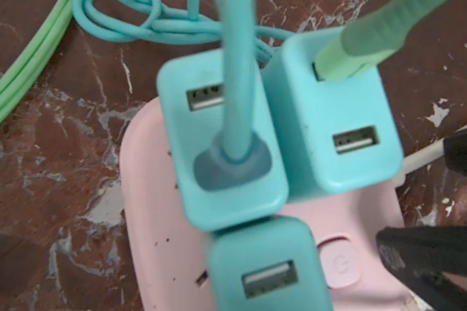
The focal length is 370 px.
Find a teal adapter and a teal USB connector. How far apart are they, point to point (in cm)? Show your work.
Teal adapter: pixel (335, 126), depth ≈ 9.4 cm
Teal USB connector: pixel (209, 87), depth ≈ 9.2 cm
Offset in the image plane ≈ 3.3 cm
Depth offset = 9.4 - 9.2 = 0.2 cm
Distance = √(offset in the image plane² + depth offset²) = √(3.3² + 0.2²) = 3.3 cm
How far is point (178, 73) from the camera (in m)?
0.091
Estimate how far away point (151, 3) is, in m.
0.156
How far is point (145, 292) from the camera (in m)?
0.123
